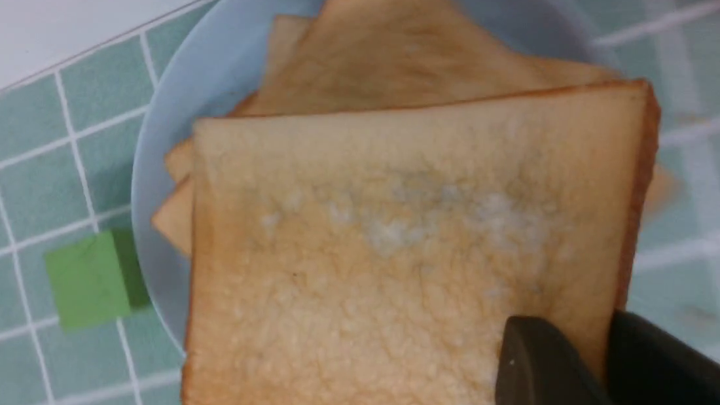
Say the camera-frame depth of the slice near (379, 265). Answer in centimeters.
~13.7 centimeters

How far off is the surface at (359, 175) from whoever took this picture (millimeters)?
~140 millimeters

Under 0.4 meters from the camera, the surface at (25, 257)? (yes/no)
Yes

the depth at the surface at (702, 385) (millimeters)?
~88 millimeters

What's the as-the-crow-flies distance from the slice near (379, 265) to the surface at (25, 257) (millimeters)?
~217 millimeters

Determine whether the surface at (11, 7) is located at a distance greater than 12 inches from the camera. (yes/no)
No

